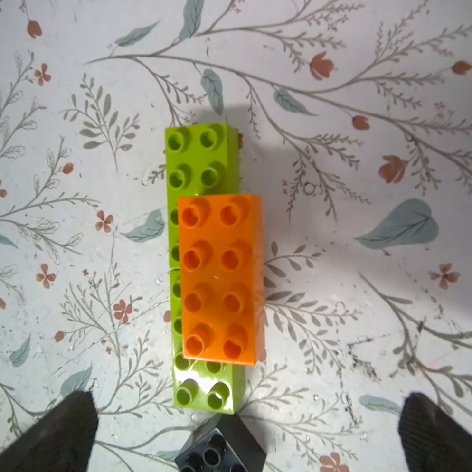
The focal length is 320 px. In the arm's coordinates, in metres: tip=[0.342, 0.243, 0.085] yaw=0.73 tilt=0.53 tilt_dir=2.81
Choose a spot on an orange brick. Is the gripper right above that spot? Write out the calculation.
Orange brick: at (222, 278)
Spot straight below the gripper: (288, 338)
Gap right in the image ≈ -0.019 m
Gap up in the image ≈ 0.033 m
Image right, in the arm's axes = (cos(yaw), sin(yaw)) = (cos(0.73), sin(0.73)) = (0.745, 0.667)
Image up, in the arm's axes = (-sin(yaw), cos(yaw)) = (-0.667, 0.745)
Move = gap right · image right + gap up · image up = -0.019 · (0.745, 0.667) + 0.033 · (-0.667, 0.745) = (-0.036, 0.012) m
Goal = tip + move = (0.342, 0.243) + (-0.036, 0.012) = (0.306, 0.255) m
Distance to move = √((-0.036)² + 0.012²) = 0.038 m
Lined up (within 0.02 m)? 0.038 ≥ 0.02, so no
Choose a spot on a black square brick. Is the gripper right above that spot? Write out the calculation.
Black square brick: at (220, 467)
Spot straight below the gripper: (288, 338)
Gap right in the image ≈ -0.029 m
Gap up in the image ≈ -0.057 m
Image right, in the arm's axes = (cos(yaw), sin(yaw)) = (cos(0.73), sin(0.73)) = (0.745, 0.667)
Image up, in the arm's axes = (-sin(yaw), cos(yaw)) = (-0.667, 0.745)
Move = gap right · image right + gap up · image up = -0.029 · (0.745, 0.667) + (-0.057) · (-0.667, 0.745) = (0.016, -0.062) m
Goal = tip + move = (0.342, 0.243) + (0.016, -0.062) = (0.358, 0.181) m
Distance to move = √(0.016² + (-0.062)²) = 0.064 m
Lined up (within 0.02 m)? 0.064 ≥ 0.02, so no
